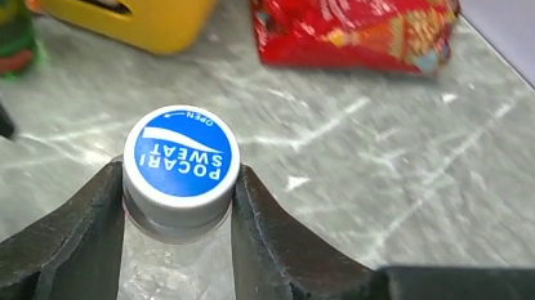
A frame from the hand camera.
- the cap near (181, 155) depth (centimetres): 12.7
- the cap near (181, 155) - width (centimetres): 2.8
